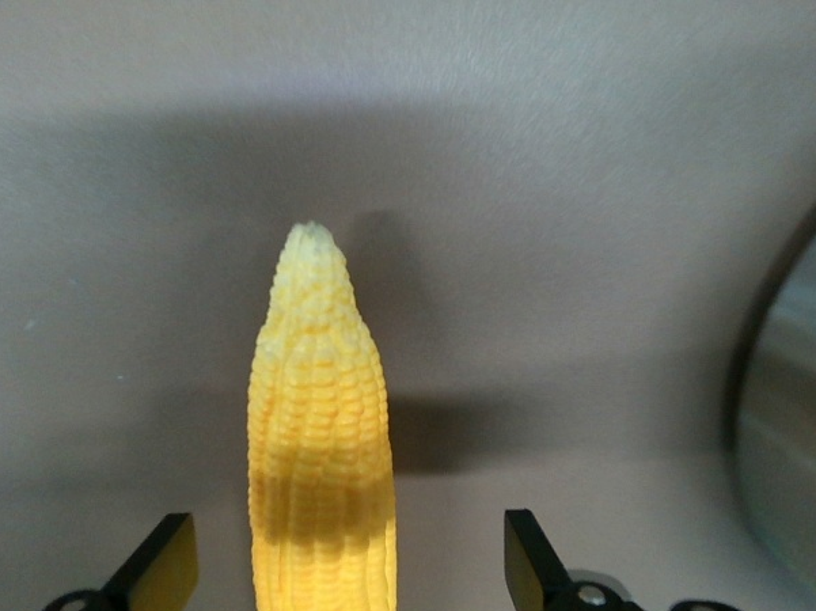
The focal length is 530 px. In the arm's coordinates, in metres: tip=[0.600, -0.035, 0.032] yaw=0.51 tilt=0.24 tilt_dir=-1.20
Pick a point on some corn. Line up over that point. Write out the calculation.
Corn: at (321, 496)
Spot straight below the gripper: (351, 519)
Error right in the image ≈ -0.007 m
Error up in the image ≈ 0.018 m
Image right, in the arm's axes = (cos(yaw), sin(yaw)) = (cos(0.51), sin(0.51)) = (0.873, 0.488)
Image up, in the arm's axes = (-sin(yaw), cos(yaw)) = (-0.488, 0.873)
Move = error right × image right + error up × image up = -0.007 × (0.873, 0.488) + 0.018 × (-0.488, 0.873) = (-0.015, 0.012) m
New position = tip + move = (0.600, -0.035) + (-0.015, 0.012) = (0.585, -0.023) m
Distance to move = √((-0.015)² + 0.012²) = 0.019 m
Lined up already (within 0.02 m)? 0.019 < 0.02, so yes
